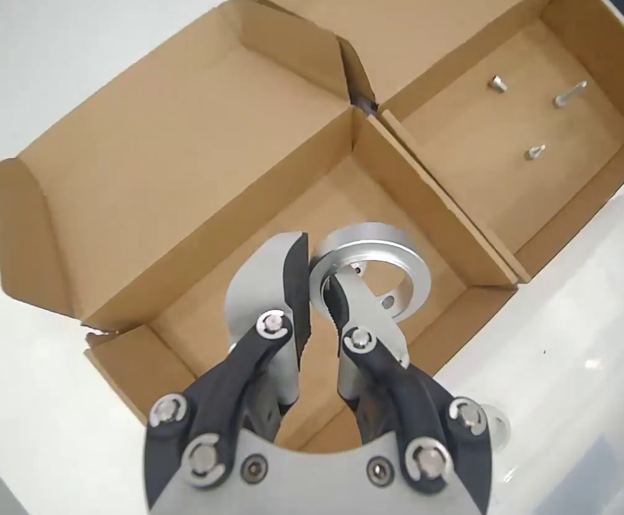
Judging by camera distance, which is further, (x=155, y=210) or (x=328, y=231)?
(x=328, y=231)

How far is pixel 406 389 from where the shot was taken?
7.4 centimetres

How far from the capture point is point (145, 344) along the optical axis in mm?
282

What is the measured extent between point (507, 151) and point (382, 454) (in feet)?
1.30

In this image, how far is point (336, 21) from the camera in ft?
1.16

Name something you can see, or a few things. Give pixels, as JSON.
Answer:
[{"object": "clear bin", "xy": [611, 334]}, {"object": "silver ring", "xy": [363, 244]}, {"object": "flanged hub", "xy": [387, 301]}]

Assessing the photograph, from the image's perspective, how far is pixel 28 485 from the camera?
0.28 m

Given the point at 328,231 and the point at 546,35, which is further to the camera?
the point at 546,35

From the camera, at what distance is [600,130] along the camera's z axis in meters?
0.35

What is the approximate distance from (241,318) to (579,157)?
0.46 m

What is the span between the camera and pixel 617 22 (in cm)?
29.9

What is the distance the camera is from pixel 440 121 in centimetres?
34.5

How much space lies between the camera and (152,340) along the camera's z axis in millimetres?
293

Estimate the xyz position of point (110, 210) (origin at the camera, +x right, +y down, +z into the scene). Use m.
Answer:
(-0.207, -0.048, 0.301)

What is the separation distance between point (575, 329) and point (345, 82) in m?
0.38

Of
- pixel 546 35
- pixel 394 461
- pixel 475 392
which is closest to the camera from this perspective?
pixel 394 461

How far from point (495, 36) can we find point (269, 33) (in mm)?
257

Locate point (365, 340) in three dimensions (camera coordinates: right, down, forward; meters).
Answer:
(0.016, 0.025, 0.089)
